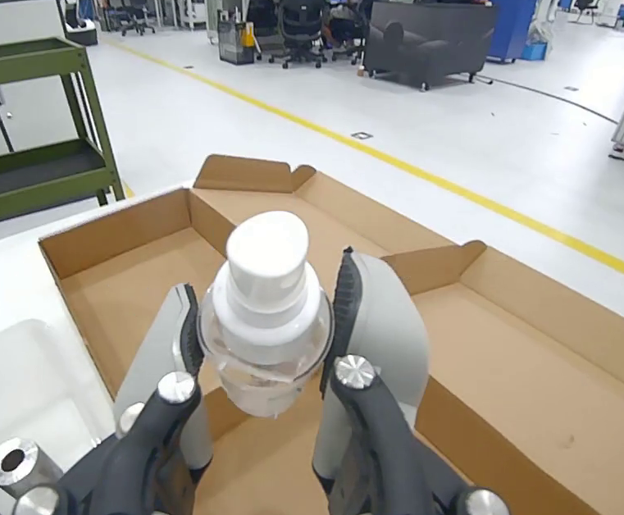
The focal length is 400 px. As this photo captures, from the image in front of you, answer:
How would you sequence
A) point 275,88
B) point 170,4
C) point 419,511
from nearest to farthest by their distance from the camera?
point 419,511 → point 275,88 → point 170,4

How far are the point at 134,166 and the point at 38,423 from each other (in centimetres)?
197.6

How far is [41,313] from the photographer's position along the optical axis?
450 millimetres

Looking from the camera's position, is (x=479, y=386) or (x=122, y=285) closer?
(x=479, y=386)

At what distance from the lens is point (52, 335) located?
0.308 meters

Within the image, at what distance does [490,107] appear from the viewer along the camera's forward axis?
2.853 m

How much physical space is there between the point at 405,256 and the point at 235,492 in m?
0.263

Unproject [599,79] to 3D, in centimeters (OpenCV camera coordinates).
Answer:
(241.5, -149.5, 341.4)

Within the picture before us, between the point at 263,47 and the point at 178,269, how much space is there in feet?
12.970

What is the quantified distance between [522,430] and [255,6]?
4.311 m

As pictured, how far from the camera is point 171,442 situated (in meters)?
0.074

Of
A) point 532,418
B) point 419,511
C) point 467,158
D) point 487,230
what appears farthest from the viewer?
point 467,158

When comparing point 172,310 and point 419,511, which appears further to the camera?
point 172,310

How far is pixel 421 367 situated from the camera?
0.102 meters

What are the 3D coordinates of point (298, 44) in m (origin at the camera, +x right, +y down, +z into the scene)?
(-0.143, -1.998, 3.769)

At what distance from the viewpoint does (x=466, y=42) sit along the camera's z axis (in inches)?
118.99

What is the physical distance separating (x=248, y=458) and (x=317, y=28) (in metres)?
3.886

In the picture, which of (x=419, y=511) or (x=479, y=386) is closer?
(x=419, y=511)

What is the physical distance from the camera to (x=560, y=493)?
9.83 inches

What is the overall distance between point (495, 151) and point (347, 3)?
205.9 centimetres

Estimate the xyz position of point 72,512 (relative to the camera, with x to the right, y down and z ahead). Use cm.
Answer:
(-4.3, 4.6, 6.2)

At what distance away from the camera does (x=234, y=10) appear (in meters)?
3.837

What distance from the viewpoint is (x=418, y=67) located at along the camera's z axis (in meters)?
3.073
